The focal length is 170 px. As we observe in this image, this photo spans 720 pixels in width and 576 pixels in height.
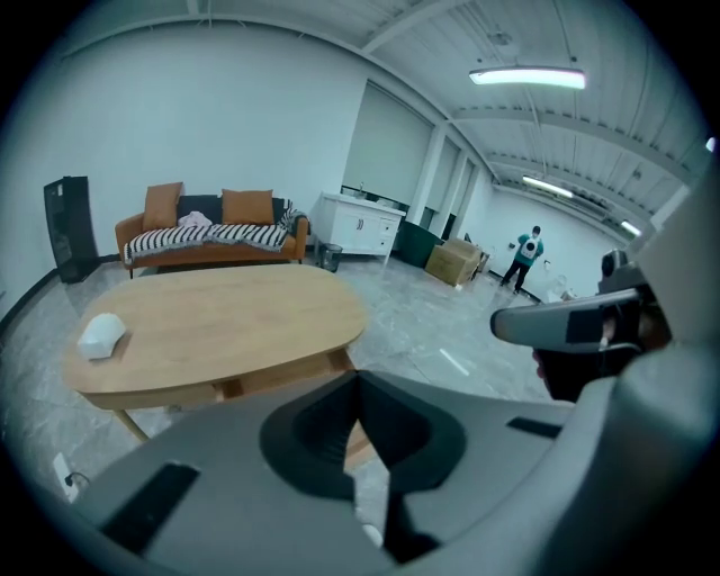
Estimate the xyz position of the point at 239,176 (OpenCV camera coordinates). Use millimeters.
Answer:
(-1243, -1178, 1374)

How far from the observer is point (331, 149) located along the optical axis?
170.7 cm

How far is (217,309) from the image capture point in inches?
15.75

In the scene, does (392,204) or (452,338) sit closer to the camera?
(452,338)

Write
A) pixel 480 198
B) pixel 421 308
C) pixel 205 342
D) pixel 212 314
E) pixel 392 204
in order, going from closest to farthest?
pixel 205 342
pixel 212 314
pixel 421 308
pixel 392 204
pixel 480 198

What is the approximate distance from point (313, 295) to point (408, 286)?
5.385ft

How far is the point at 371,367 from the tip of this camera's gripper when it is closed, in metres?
0.882

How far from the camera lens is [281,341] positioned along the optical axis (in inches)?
15.00

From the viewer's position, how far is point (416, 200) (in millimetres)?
2929

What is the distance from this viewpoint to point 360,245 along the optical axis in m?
2.122

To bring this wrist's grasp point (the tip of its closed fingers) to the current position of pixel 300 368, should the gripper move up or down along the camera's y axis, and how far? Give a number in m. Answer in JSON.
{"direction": "down", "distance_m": 0.173}

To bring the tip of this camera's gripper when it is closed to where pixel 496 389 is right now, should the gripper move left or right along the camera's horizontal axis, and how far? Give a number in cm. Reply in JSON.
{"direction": "right", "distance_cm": 94.9}

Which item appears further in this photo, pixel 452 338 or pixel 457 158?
pixel 457 158

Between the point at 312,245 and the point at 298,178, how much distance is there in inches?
35.14

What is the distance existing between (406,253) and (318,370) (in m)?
2.696

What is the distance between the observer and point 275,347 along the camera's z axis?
36.1 centimetres

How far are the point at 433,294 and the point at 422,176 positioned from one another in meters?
2.315

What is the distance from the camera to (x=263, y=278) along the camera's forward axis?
0.596m

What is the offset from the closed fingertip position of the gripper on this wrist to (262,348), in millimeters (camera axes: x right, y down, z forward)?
(-226, 84, 239)

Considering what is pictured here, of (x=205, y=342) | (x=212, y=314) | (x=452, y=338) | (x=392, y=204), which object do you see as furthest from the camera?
(x=392, y=204)

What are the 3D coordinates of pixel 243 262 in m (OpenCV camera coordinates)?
(-1.158, -0.260, 1.528)

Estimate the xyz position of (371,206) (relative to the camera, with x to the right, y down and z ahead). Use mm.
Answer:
(162, -955, 1864)

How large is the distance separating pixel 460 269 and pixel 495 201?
13.530 ft

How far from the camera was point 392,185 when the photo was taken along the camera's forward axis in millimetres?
2589

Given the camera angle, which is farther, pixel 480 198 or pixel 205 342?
pixel 480 198

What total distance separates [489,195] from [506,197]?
553mm

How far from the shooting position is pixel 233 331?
361mm
